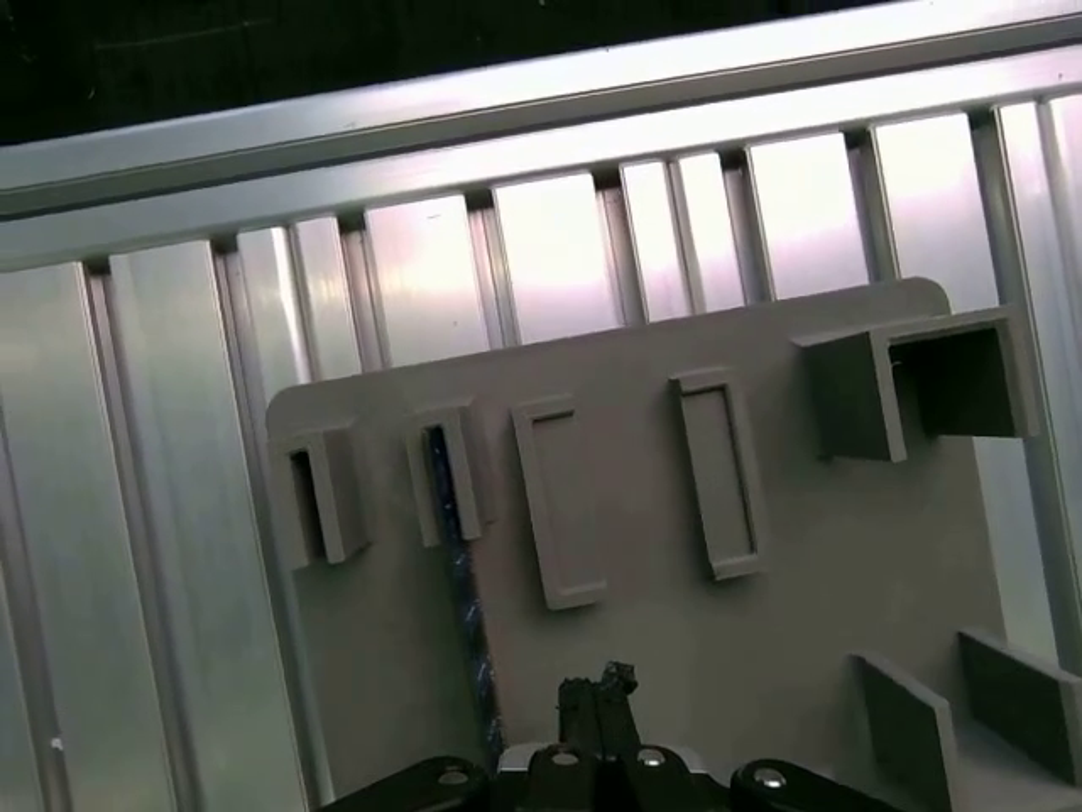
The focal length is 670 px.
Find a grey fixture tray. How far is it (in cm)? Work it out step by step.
Position in the image: (727, 503)
Edge pixels: (307, 646), (987, 545)
Size in the image = √((987 - 307)² + (646 - 545)²) = 687 px
Physical size ≈ 20.7 cm
Distance = focal length · physical size / size in the image = 670 · 20.7 / 687 = 20.2 cm
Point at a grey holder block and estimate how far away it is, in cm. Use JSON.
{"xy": [937, 376], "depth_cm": 18.9}
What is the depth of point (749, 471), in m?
0.19
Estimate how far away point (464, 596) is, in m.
0.18
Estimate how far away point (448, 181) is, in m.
0.20
